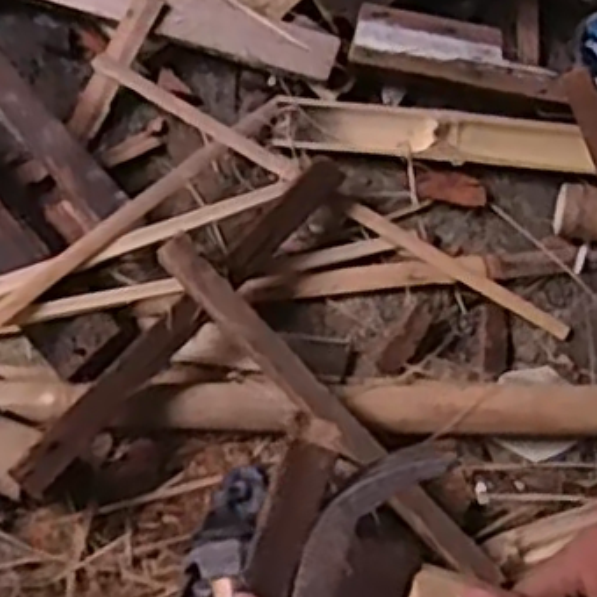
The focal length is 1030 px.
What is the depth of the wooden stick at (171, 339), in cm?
81.6
